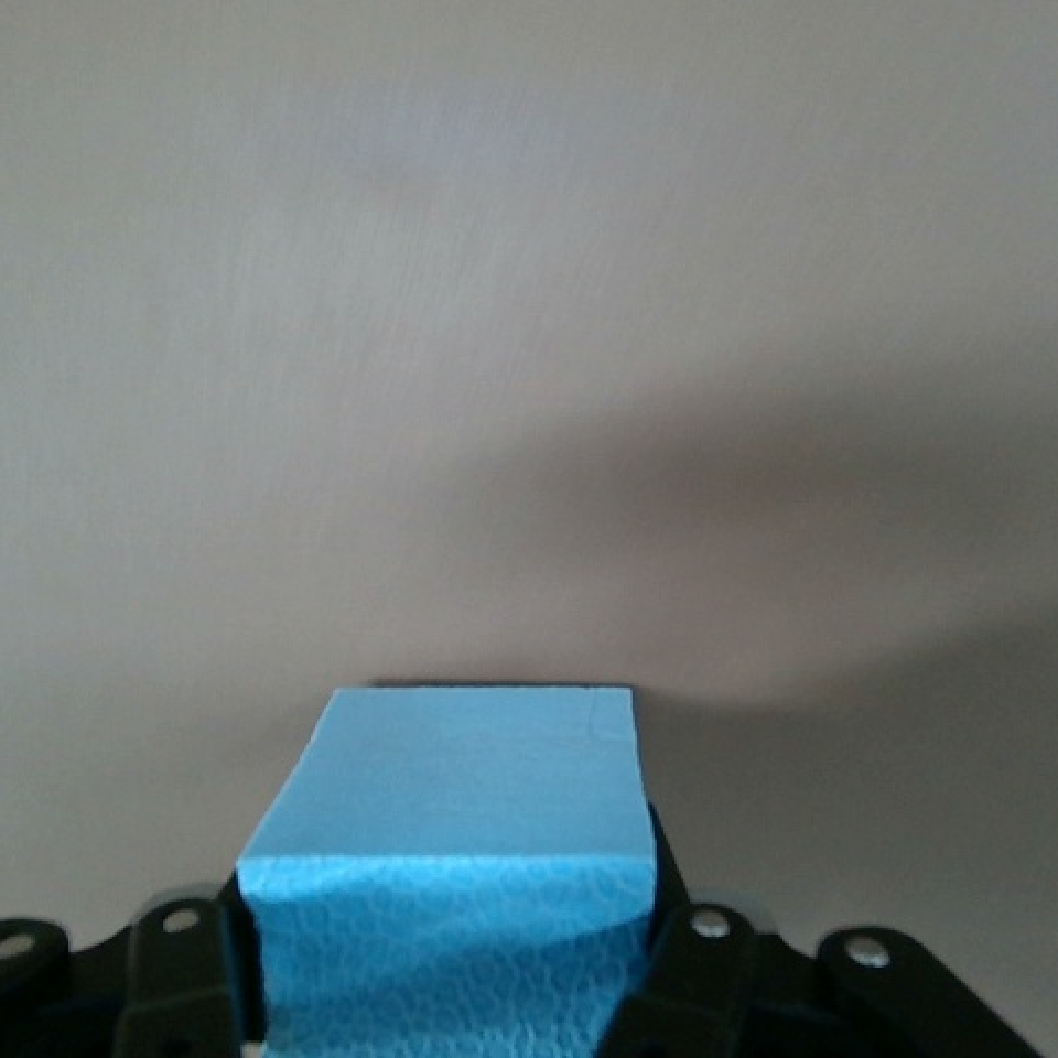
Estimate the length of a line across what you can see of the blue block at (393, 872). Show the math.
True span ~ 5.7 cm
Edge pixels: (239, 872), (655, 872)
Span in the image = 655 - 239 = 416 px
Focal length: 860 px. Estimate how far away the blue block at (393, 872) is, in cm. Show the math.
Depth = focal length * true span / span in the image = 860 * 5.7 / 416 = 11.8 cm
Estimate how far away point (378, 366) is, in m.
0.166
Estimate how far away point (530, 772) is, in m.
0.140
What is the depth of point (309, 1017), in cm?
12.0
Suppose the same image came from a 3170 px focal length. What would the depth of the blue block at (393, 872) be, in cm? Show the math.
Depth = focal length * true span / span in the image = 3170 * 5.7 / 416 = 43.4 cm
